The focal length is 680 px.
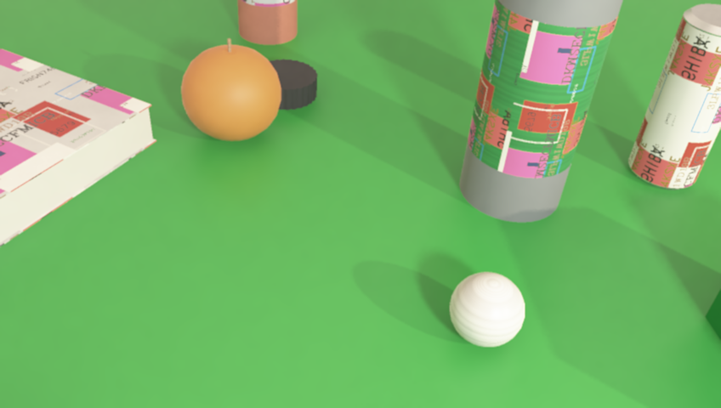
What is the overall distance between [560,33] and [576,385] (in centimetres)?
20.4

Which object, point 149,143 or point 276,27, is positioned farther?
point 276,27

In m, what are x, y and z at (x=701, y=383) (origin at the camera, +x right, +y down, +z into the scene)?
(0.195, 0.103, 0.392)

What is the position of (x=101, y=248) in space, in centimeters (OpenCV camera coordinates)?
(-16.8, 2.9, 44.5)

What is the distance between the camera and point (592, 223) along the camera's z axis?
0.50 meters

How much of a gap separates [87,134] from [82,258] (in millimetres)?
100

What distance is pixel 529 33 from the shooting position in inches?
16.22

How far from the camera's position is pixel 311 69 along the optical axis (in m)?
0.61

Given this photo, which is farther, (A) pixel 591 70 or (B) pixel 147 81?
(B) pixel 147 81

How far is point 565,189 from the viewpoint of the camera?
532 mm

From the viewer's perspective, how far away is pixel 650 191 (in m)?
0.54

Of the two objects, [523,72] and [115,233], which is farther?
[115,233]

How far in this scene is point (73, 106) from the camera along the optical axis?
1.689 ft

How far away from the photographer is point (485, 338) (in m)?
0.38

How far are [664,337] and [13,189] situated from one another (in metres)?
0.42

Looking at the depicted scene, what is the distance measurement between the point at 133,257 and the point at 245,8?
1.080 ft

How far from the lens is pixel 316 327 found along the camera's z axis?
405 mm
